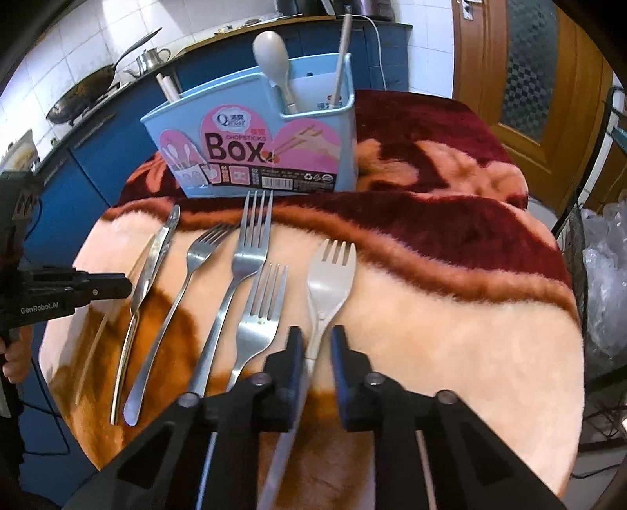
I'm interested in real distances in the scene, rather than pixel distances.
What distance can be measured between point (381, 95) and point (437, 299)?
382mm

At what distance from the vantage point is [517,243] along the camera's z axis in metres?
0.130

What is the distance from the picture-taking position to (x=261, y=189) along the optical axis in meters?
0.196

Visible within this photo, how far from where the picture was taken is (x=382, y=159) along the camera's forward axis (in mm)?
210

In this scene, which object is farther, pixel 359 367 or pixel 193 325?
pixel 193 325

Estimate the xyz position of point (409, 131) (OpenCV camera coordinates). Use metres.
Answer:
(0.111, -0.164, 0.230)

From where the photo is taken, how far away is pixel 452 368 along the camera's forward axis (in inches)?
3.99

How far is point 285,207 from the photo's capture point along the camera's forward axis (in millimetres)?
185

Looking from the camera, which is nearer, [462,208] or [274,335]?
[274,335]

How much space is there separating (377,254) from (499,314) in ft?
0.285

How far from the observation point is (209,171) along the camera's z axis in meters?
0.188

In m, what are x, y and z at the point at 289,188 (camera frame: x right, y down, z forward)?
(-0.021, -0.070, 0.192)

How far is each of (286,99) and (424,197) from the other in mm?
143

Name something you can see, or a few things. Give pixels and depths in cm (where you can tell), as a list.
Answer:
- wok (84, 94)
- kettle (153, 59)
- wooden door (525, 71)
- white plastic fork (327, 283): 13.5 cm

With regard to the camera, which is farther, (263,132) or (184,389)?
(263,132)

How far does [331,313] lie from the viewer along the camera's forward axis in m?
0.126

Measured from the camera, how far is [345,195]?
0.181 m

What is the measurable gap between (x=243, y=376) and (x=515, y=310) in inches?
6.48
